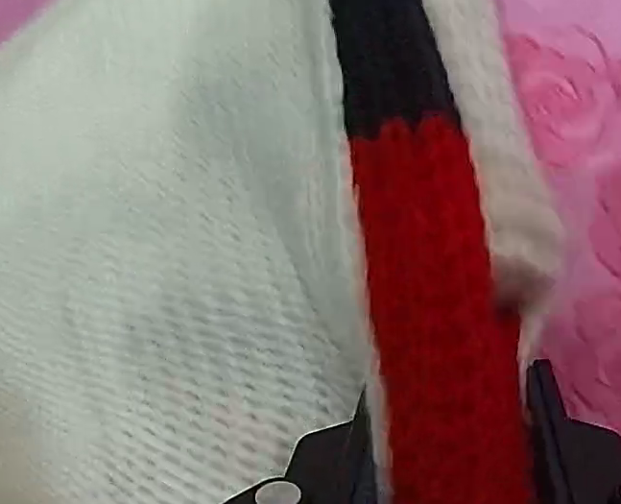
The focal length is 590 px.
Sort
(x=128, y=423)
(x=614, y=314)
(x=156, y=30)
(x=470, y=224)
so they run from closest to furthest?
(x=470, y=224)
(x=614, y=314)
(x=128, y=423)
(x=156, y=30)

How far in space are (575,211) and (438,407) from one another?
0.069 metres

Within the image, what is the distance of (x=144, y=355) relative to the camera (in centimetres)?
15.6

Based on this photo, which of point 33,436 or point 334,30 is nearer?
point 334,30

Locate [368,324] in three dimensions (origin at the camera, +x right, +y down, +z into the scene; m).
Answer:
(0.009, 0.011, 0.094)

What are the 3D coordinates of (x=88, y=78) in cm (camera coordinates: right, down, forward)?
(-8.2, -6.0, 19.7)

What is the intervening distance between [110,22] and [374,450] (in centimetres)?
17.8

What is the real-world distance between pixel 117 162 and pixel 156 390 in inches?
2.80

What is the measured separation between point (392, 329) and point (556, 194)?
6.7cm

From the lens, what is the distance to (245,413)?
136mm

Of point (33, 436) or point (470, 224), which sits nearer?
point (470, 224)

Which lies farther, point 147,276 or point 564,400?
point 147,276

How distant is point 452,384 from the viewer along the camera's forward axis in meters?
0.086

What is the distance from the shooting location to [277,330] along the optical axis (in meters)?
0.137

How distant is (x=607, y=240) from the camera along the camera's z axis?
123 mm

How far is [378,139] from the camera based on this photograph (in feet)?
0.317

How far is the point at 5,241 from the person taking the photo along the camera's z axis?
0.198 m

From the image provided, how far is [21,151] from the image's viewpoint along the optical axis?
207 millimetres

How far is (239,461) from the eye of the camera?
0.440 ft

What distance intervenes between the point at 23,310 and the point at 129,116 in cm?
7.2

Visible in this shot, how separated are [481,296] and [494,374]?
1.2 cm

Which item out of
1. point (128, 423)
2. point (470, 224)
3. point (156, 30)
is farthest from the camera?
point (156, 30)

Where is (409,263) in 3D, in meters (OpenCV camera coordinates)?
(0.015, 0.002, 0.091)
